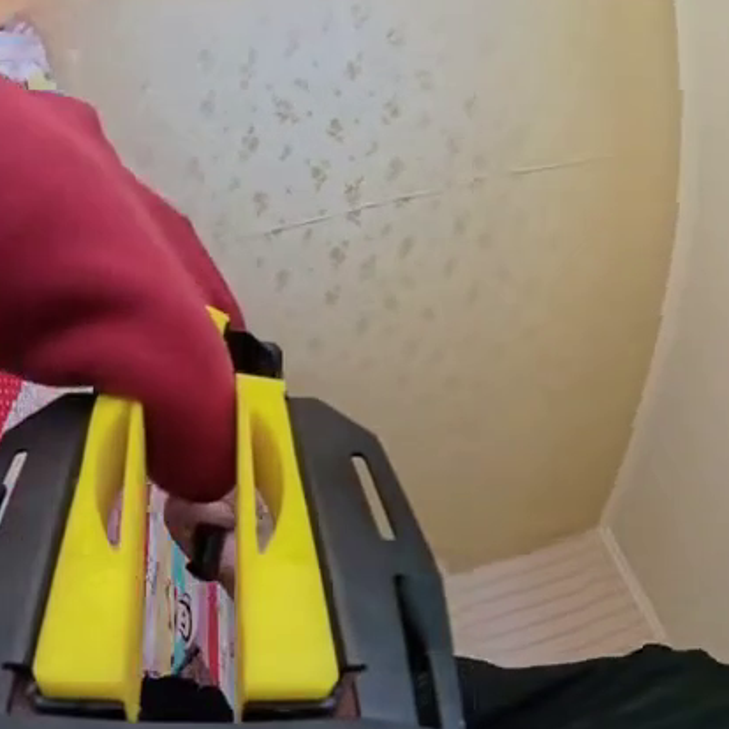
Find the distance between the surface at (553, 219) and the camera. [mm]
roughly 1962 millimetres

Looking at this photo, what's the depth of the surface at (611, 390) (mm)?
roughly 2590 millimetres

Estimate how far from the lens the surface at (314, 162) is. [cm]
roughly 163.0 centimetres

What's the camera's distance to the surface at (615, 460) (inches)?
roughly 116.6 inches

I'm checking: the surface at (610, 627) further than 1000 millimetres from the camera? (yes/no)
yes

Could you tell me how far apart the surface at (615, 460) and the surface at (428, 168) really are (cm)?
roughly 218.8 centimetres

